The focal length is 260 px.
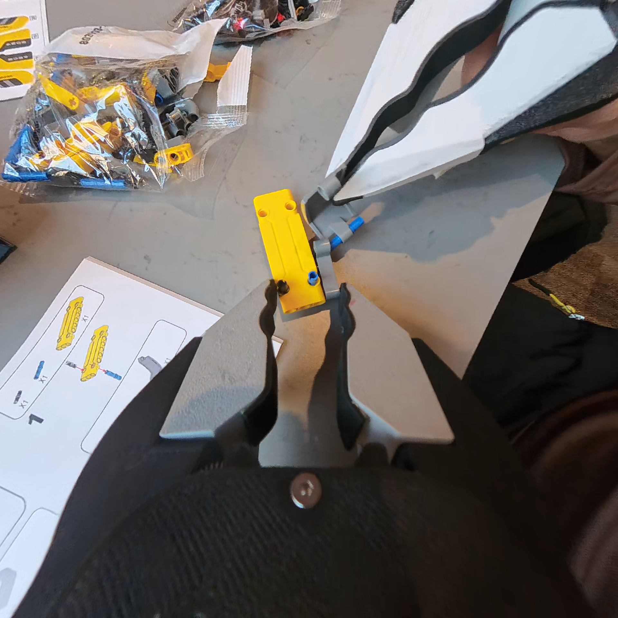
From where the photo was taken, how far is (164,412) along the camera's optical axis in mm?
68

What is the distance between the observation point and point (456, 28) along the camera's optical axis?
9.6 centimetres

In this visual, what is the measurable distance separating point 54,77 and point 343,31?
0.20 m

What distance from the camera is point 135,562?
41mm

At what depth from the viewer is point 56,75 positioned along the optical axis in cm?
14.8

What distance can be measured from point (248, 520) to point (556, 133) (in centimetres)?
24.5

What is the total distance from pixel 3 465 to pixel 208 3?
0.988 feet

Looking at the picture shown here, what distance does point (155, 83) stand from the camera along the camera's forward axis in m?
0.16

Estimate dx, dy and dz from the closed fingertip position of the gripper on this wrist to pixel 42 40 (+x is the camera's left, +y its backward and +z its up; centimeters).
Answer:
(19.4, -3.6, 18.0)

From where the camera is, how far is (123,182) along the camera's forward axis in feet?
0.51

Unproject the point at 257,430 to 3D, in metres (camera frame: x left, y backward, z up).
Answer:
(0.014, -0.072, -0.034)

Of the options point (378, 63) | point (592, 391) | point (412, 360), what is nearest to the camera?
point (412, 360)

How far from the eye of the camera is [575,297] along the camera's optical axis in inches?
35.45

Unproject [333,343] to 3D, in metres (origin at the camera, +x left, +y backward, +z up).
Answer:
(-0.014, -0.148, -0.020)

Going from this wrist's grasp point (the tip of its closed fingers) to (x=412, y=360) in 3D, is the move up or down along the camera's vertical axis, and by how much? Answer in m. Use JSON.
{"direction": "down", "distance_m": 0.032}

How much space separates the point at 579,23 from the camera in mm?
84

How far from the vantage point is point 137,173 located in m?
0.15

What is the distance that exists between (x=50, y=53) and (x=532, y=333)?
41.5 cm

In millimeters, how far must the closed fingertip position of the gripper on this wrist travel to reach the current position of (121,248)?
114

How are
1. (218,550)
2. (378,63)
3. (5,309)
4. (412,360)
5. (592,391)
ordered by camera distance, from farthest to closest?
1. (592,391)
2. (5,309)
3. (378,63)
4. (412,360)
5. (218,550)

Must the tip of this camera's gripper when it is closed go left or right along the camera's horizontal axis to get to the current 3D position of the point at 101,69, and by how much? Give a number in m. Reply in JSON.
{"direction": "left", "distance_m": 0.120}

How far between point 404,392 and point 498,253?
14.4 cm

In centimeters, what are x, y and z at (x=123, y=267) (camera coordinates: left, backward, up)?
(11.0, -15.3, 2.4)

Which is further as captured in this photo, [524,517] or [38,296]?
[38,296]

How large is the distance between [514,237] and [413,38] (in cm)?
12.9

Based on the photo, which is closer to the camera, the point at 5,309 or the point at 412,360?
the point at 412,360

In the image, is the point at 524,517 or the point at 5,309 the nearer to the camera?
the point at 524,517
